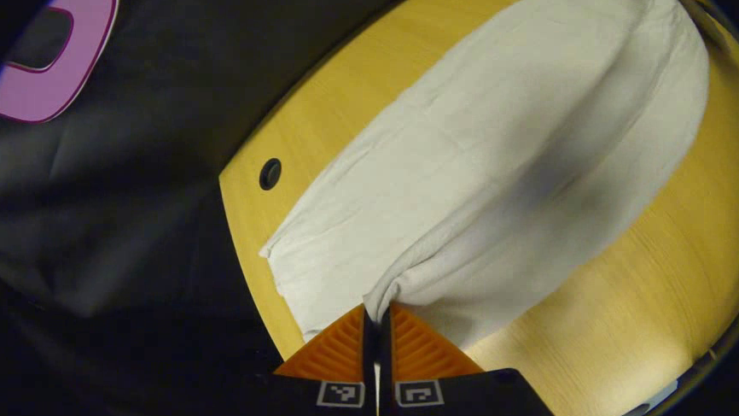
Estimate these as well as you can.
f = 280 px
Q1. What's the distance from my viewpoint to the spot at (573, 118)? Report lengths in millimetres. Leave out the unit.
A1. 132

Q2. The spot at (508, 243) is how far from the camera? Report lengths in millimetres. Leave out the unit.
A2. 152

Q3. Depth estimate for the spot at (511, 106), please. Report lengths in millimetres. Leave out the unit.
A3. 160

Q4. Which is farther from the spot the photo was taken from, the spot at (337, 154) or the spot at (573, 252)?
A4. spot at (337, 154)

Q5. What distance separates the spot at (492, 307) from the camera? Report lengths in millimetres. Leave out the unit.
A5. 155

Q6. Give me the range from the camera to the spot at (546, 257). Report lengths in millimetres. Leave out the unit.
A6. 142

